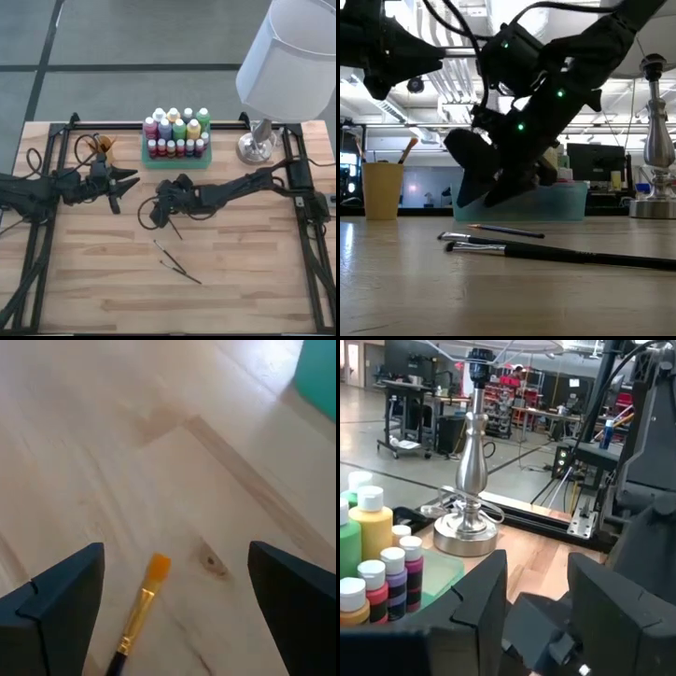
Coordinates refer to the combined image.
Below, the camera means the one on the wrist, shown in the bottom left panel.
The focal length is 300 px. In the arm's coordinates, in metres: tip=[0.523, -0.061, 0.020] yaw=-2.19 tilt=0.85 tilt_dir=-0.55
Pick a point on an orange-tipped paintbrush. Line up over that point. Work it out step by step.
Orange-tipped paintbrush: at (140, 606)
Where the gripper would land: (183, 573)
Offset right in the picture: about -0.019 m
Offset up in the picture: about -0.013 m
Picture right, in the arm's axes = (cos(yaw), sin(yaw)) = (cos(-2.19), sin(-2.19)) = (-0.580, -0.814)
Picture up, in the arm's axes = (-sin(yaw), cos(yaw)) = (0.814, -0.580)
Move = offset right * picture right + offset up * picture up = -0.019 * (-0.580, -0.814) + (-0.013) * (0.814, -0.580) = (0.000, 0.023) m
Target = tip + move = (0.523, -0.061) + (0.000, 0.023) = (0.523, -0.038) m
Distance to move = sqrt(0.000^2 + 0.023^2) = 0.023 m
Lined up before the move (within 0.02 m)? 0.023 >= 0.02, so no
